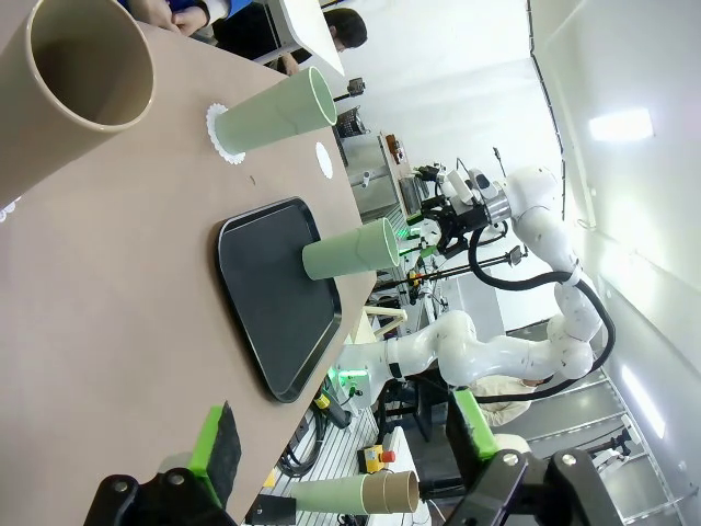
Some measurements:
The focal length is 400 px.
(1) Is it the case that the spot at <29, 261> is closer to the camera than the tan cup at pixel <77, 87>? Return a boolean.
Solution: False
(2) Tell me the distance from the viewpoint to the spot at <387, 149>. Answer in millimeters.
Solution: Approximately 2176 millimeters.
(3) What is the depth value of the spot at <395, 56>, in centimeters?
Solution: Approximately 269.4 centimeters.
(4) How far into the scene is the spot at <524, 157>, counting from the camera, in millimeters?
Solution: Approximately 2927 millimeters.
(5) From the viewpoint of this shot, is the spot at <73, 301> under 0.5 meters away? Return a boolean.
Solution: True
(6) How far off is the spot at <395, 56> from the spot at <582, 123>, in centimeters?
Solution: Approximately 188.3 centimeters.
